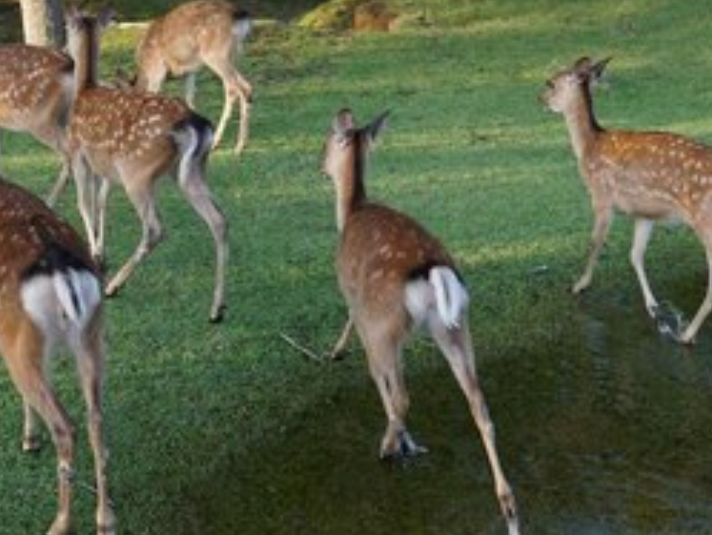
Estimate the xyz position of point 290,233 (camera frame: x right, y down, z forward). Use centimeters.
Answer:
(-32, -17, 679)

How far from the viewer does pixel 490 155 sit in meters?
8.02

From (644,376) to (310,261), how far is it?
1755mm

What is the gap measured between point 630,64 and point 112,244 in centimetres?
479

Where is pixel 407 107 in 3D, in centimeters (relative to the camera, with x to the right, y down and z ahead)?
(34, -104, 914)

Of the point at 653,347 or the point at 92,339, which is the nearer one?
the point at 92,339

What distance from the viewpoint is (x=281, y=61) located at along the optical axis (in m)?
10.6

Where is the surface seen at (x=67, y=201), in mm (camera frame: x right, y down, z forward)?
(-1561, -353, 7486)

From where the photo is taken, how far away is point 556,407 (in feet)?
16.4

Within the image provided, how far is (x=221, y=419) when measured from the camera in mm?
4850

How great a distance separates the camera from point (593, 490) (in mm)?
4449

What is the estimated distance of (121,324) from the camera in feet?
18.5

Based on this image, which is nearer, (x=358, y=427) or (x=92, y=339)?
(x=92, y=339)

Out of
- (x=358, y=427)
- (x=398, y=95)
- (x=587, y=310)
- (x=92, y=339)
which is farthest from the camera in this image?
(x=398, y=95)

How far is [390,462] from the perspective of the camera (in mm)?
4614

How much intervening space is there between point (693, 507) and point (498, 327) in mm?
1510

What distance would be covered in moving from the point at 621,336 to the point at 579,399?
2.13 ft

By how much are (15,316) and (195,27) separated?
462 cm

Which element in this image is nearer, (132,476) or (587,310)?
(132,476)

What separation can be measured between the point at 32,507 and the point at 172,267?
86.8 inches

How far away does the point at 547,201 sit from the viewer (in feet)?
23.5

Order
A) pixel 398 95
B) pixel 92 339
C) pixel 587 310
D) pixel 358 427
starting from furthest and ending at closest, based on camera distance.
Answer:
1. pixel 398 95
2. pixel 587 310
3. pixel 358 427
4. pixel 92 339

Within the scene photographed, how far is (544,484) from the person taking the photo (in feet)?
14.7
